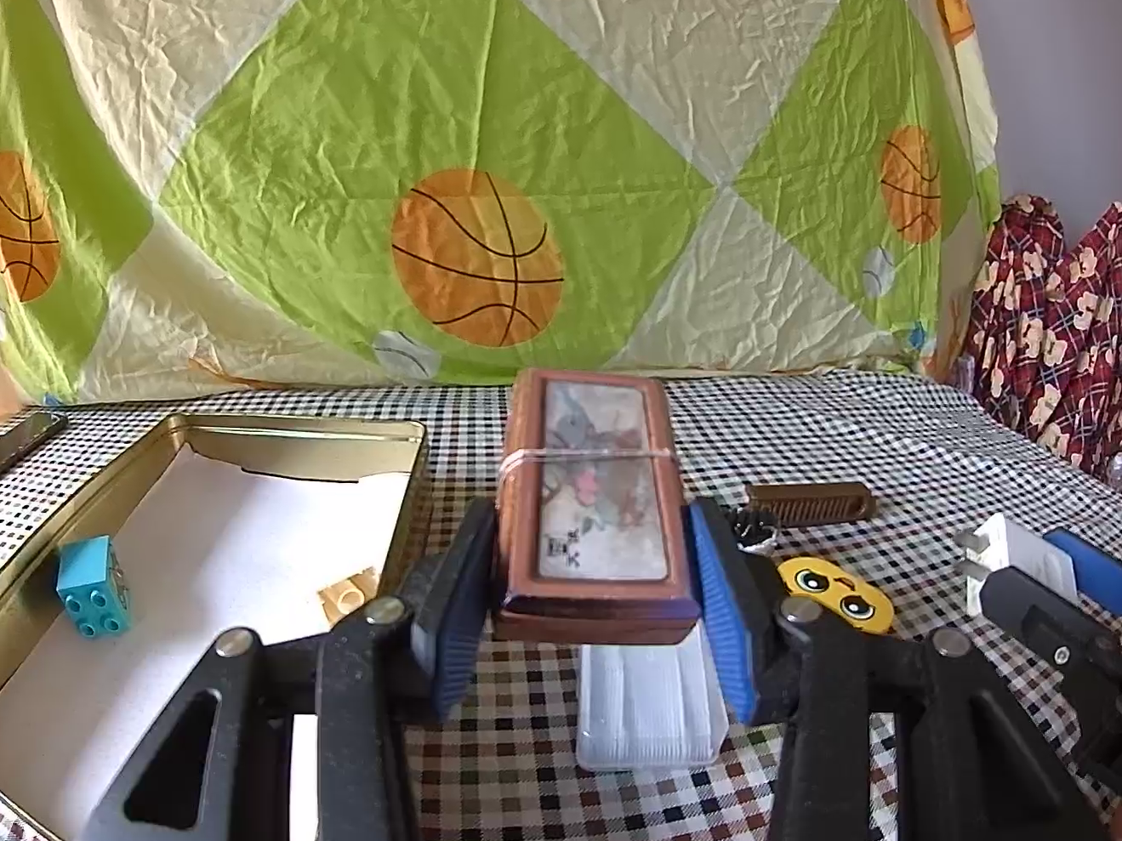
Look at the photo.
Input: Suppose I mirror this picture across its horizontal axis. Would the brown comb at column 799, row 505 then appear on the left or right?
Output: right
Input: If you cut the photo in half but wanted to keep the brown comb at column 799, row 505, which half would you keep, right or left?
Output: right
